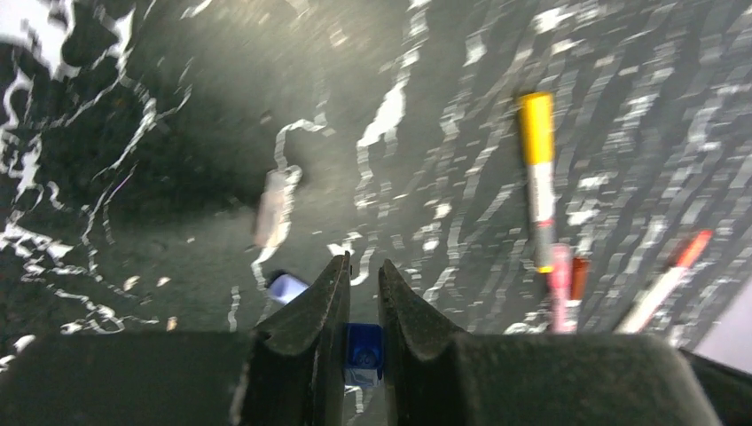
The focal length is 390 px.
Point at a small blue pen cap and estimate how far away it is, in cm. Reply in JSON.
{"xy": [364, 357], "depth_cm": 11.9}
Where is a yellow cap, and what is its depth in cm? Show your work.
Location: (536, 114)
Endpoints: (523, 129), (553, 128)
Size in pixels = √((553 − 523)² + (129 − 128)²) = 30 px
Actual size ≈ 1.7 cm
Depth = focal length × actual size ÷ size in pixels = 390 × 1.7 ÷ 30 = 22.1 cm
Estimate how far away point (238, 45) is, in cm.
13.3
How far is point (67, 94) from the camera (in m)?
0.119
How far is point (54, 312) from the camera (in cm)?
14.7
